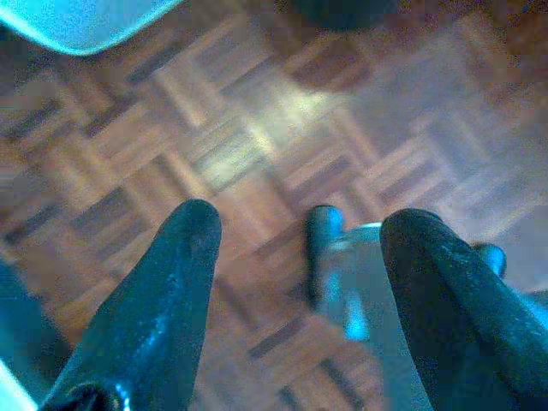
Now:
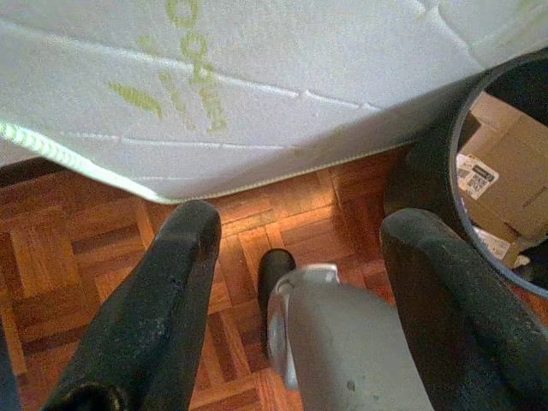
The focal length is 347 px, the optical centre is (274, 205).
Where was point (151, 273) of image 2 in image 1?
on the gripper
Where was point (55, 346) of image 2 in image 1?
[27, 238]
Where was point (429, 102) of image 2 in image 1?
out of view
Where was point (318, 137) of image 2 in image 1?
out of view
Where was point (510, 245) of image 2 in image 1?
out of view
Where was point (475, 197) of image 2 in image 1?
out of view
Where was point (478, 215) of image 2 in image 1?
out of view
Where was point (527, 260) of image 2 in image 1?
out of view
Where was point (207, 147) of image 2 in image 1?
out of view
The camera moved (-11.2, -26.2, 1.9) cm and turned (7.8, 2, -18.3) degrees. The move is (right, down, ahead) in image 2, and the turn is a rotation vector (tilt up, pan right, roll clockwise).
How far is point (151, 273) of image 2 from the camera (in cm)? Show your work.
Same point in image 1: it moves with the camera, so can't triangulate
Depth by eye: about 6.5 cm
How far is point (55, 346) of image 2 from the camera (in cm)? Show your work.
Same point in image 1: (27, 238)
Lens distortion: small
Without the rotation = (27, 238) rotated by (-7.8, -2, 18.3) degrees = (1, 202)
Disparity in y = 202 - 346 = -144 px
Pixels from centre = 202 - 205 = -3 px
Depth = (focal length * move down - pixels from centre * move ahead) / disparity = (347 * (-26.2) - (-3) * 1.9) / (-144) = (-9091.4 - (-5.7)) / (-144) = -9085.7 / (-144) = 63.1 cm
